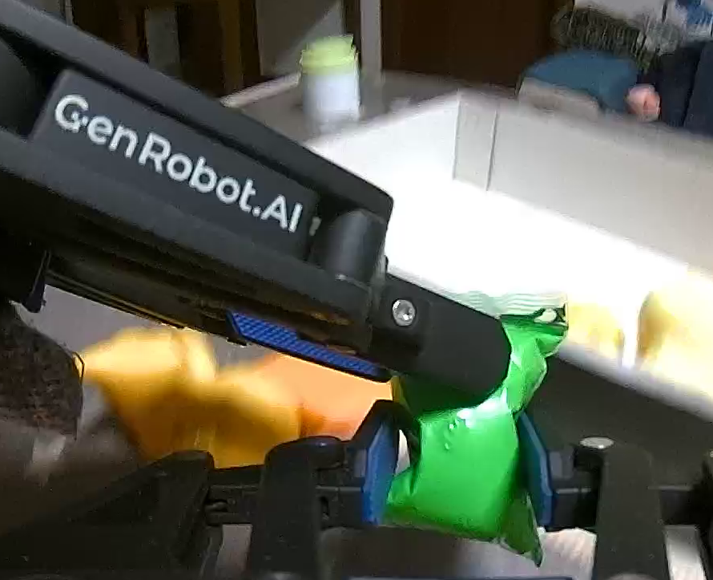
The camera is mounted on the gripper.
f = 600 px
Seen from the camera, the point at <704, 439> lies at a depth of 15.6 cm.
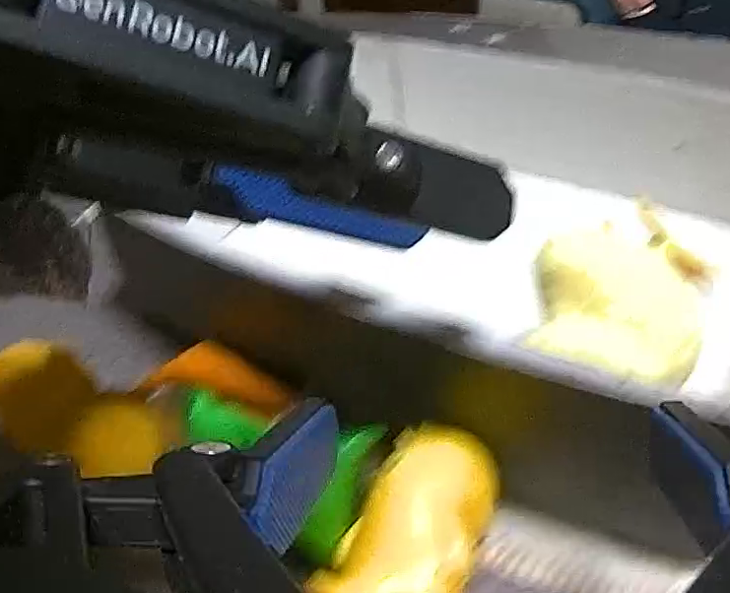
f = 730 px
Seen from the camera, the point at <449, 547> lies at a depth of 19.1 cm.
